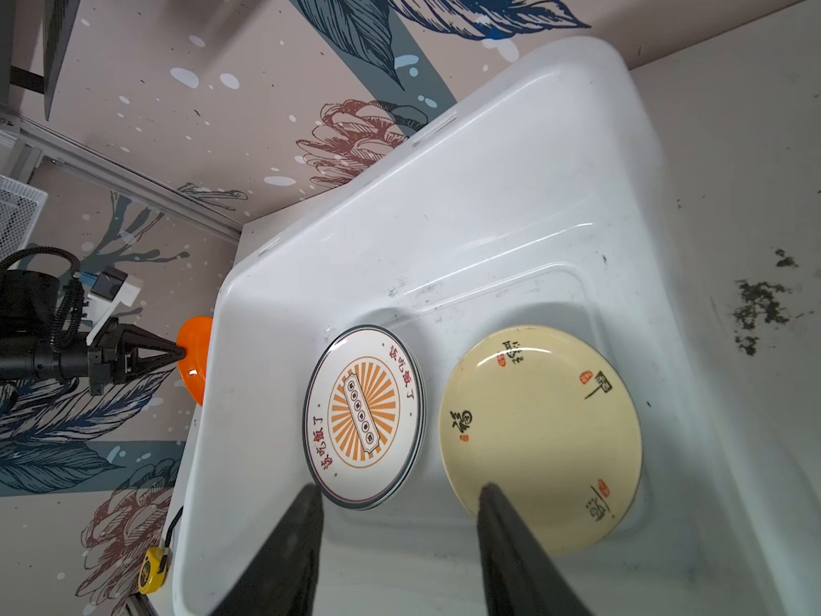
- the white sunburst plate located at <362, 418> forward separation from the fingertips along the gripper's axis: 9 in
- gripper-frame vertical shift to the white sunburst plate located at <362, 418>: down by 8 in
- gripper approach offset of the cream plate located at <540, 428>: 5 in
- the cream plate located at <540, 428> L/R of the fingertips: right
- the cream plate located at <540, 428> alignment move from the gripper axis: right by 4 in, down by 5 in
